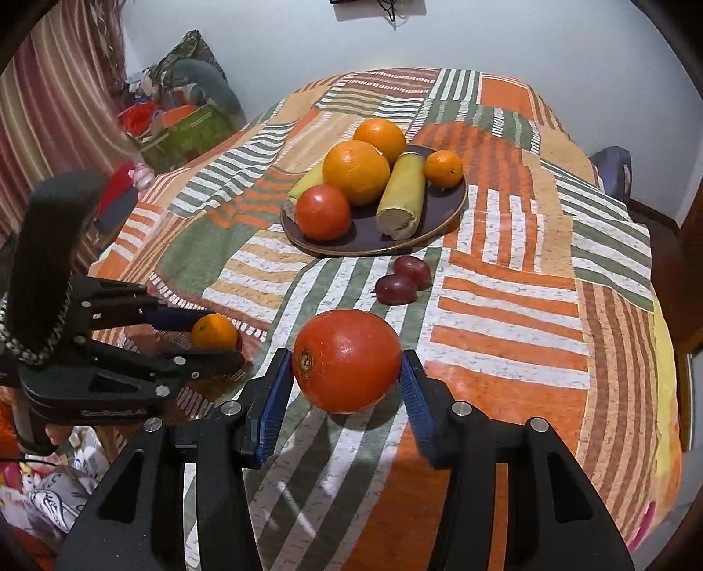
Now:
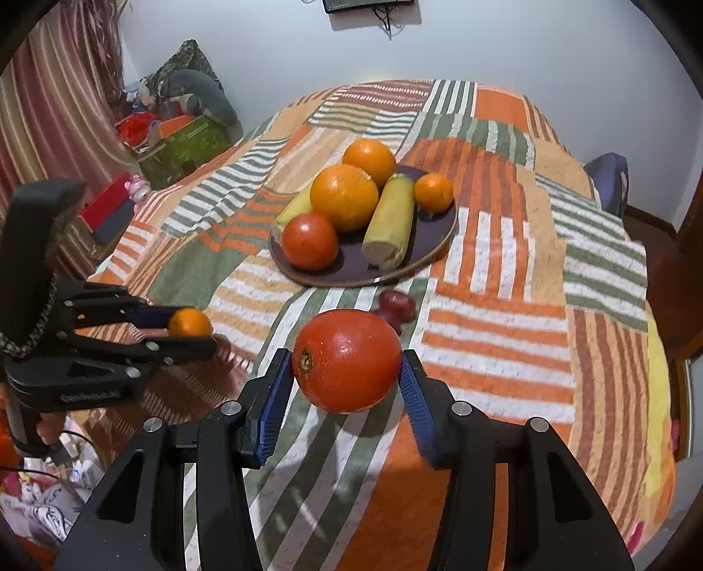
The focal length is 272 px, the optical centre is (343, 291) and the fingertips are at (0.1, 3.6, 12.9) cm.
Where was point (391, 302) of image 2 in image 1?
[407, 268]
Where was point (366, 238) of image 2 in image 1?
[380, 208]
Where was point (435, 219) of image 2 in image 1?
[445, 194]
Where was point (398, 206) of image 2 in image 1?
[411, 178]
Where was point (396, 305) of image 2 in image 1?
[412, 270]
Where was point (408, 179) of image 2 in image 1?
[419, 156]
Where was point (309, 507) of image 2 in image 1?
[316, 500]
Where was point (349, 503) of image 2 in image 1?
[358, 495]
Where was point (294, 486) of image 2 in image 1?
[301, 475]
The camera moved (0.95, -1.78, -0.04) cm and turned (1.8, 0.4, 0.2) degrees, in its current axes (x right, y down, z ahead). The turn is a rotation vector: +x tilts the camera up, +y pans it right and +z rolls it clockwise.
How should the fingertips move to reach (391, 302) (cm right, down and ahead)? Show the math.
Same point in image 1: (407, 268)
Lens distortion: small
Corrected for the turn = (407, 268) rotated by (-1.8, -0.4, -0.2) degrees = (405, 276)
Disparity in y = 276 − 302 = -26 px
Pixels from centre = 276 − 291 = -15 px
Depth = (focal length × move down − pixels from centre × move ahead) / disparity = (272 × (-1.78) − (-15) × (-0.04)) / (-26) = (-484.16 − 0.6) / (-26) = -484.76 / (-26) = 18.6 cm
Right of the camera = (x − centre x) × depth / focal length = (391 − 343) × 18.6 / 272 = 3.3 cm
Down from the camera = (y − centre y) × depth / focal length = (302 − 291) × 18.6 / 272 = 0.8 cm
From the fingertips = (right, down, depth) − fingertips = (3.3, 0.8, 18.6) − (0.1, 3.6, 12.9) = (3.2, -2.8, 5.7) cm
Is that point where the fingertips would close? no
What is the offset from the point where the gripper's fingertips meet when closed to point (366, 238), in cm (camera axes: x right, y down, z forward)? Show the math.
Same point in image 1: (380, 208)
Lens distortion: too large to triangulate
Depth ≈ 20.3 cm
Right of the camera = (x − centre x) × depth / focal length = (366 − 343) × 20.3 / 272 = 1.7 cm
Down from the camera = (y − centre y) × depth / focal length = (238 − 291) × 20.3 / 272 = -4.0 cm
From the fingertips = (right, down, depth) − fingertips = (1.7, -4.0, 20.3) − (0.1, 3.6, 12.9) = (1.6, -7.6, 7.4) cm
Is that point where the fingertips would close? no
